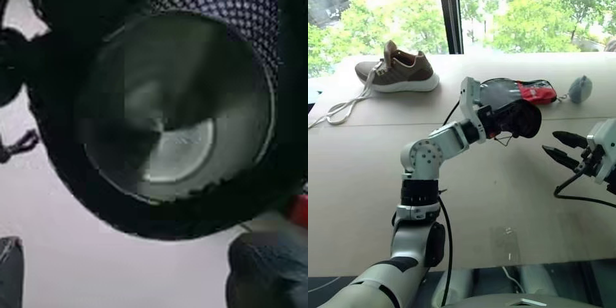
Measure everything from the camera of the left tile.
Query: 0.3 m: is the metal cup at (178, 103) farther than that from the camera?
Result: Nope.
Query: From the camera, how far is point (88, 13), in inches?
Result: 5.6 in.
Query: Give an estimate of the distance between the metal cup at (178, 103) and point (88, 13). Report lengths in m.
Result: 0.029 m.
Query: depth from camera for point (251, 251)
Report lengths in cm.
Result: 8.9 cm.
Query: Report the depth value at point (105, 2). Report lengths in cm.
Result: 14.3 cm.
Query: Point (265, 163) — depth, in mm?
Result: 153 mm.
